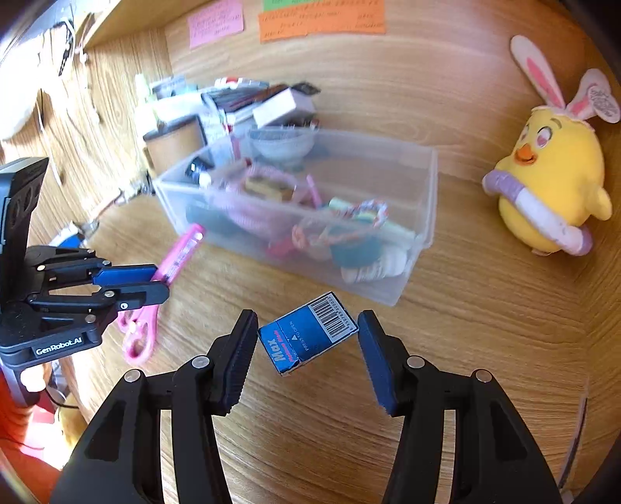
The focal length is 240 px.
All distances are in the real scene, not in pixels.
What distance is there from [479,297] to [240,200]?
216 millimetres

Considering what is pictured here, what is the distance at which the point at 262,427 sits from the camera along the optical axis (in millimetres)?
123

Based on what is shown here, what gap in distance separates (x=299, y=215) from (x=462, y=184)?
294mm

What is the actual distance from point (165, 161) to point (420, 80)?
38.2 centimetres

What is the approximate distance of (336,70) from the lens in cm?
28.2

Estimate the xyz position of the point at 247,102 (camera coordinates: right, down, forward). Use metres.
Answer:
(-0.088, -0.236, 0.301)

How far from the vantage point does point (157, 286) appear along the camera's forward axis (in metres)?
0.149

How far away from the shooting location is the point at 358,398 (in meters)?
0.132

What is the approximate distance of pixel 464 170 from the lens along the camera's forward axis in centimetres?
29.7

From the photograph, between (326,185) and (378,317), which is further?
(326,185)

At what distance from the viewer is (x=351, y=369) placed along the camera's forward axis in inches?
5.79

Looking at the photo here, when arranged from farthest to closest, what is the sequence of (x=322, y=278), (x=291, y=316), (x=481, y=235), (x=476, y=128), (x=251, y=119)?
(x=251, y=119) → (x=476, y=128) → (x=481, y=235) → (x=322, y=278) → (x=291, y=316)

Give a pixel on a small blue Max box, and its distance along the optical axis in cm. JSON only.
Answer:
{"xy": [308, 333], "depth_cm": 11.7}

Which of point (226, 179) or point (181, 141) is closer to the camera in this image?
point (226, 179)

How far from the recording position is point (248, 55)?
1.003 ft

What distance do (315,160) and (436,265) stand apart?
0.650 feet

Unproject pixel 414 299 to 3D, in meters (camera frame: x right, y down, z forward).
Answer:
(0.088, 0.034, 0.179)

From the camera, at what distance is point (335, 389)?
0.139 metres

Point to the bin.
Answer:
(422, 186)
